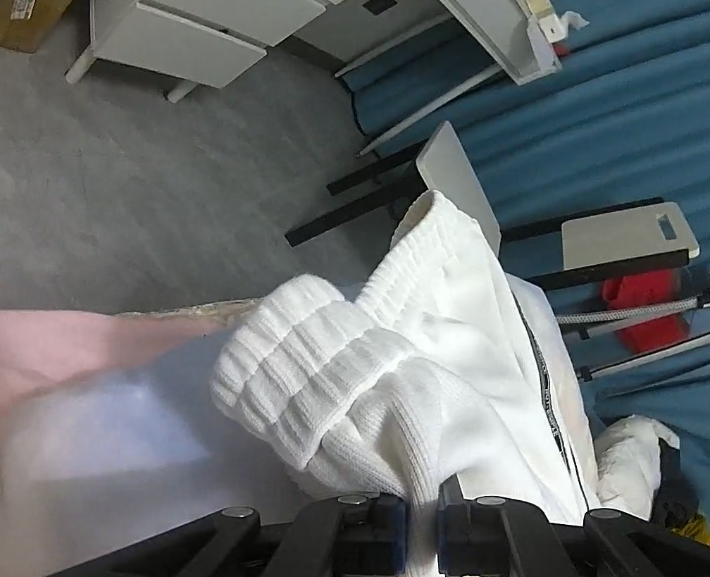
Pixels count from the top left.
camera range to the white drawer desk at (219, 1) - 89 cm
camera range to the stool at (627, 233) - 129 cm
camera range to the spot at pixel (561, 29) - 152 cm
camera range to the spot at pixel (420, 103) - 186 cm
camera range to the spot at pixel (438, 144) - 138 cm
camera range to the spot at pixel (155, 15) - 85 cm
